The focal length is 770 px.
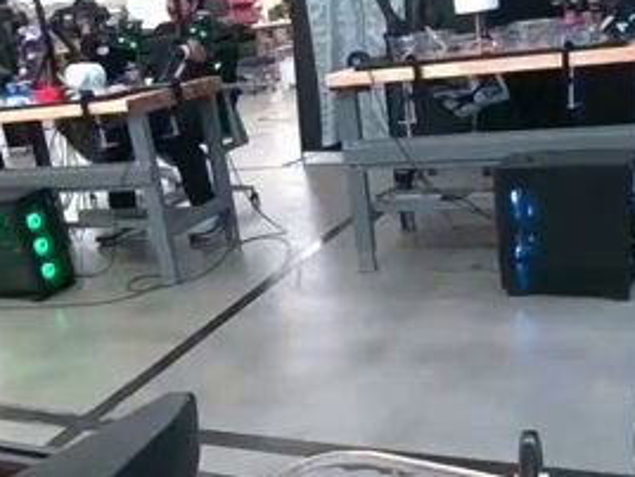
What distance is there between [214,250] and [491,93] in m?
1.668

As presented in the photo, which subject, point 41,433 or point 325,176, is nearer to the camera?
point 41,433

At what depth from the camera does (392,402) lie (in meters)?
2.337

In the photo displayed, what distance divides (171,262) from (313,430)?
163.1 cm

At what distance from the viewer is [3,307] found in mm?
3656

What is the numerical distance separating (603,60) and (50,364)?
2.318 meters

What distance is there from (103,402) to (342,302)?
1051mm

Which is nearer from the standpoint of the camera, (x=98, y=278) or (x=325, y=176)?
(x=98, y=278)

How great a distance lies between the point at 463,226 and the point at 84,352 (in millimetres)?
1903

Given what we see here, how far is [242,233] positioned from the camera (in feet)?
14.008

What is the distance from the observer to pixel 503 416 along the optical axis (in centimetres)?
215.0

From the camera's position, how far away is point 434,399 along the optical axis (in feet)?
7.543

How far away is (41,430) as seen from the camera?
2461 mm

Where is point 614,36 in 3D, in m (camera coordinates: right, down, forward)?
(1.109, -0.747, 2.878)

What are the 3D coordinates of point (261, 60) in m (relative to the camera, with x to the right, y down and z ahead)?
(-0.350, -1.131, 5.076)

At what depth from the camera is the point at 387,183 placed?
3781 mm

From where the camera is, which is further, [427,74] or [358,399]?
[427,74]

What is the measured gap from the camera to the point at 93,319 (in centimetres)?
337.8

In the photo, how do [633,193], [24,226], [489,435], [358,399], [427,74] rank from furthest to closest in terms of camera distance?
1. [24,226]
2. [427,74]
3. [633,193]
4. [358,399]
5. [489,435]

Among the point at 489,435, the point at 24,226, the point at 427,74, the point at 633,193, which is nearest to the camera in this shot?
the point at 489,435

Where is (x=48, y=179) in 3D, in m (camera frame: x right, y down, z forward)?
(-1.239, -0.267, 3.657)

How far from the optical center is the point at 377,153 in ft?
11.004

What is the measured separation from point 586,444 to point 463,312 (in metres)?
0.991
